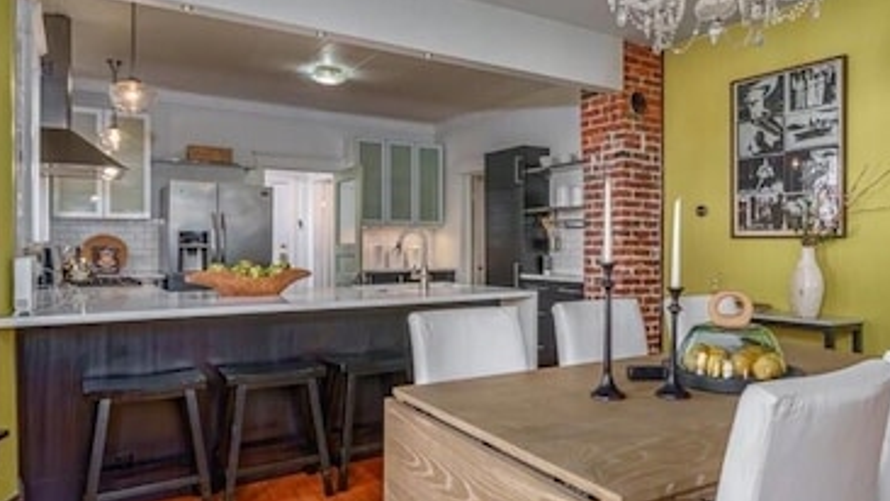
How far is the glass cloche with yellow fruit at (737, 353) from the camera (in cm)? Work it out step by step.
Edges: (679, 375), (795, 372)
True span ≈ 33.0 cm
Apparent span = √((795 − 679)² + (375 − 372)²) = 116 px
Focal length ≈ 650 px
Distance = focal length × true span / apparent span = 650 × 33.0 / 116 = 184.9 cm
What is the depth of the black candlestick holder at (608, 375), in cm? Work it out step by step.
Edges: (608, 260), (608, 401)
True span ≈ 37.2 cm
Apparent span = 401 − 260 = 141 px
Distance = focal length × true span / apparent span = 650 × 37.2 / 141 = 171.5 cm
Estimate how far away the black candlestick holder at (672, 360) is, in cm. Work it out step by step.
Edges: (672, 285), (672, 399)
True span ≈ 30.3 cm
Apparent span = 399 − 285 = 114 px
Distance = focal length × true span / apparent span = 650 × 30.3 / 114 = 172.8 cm
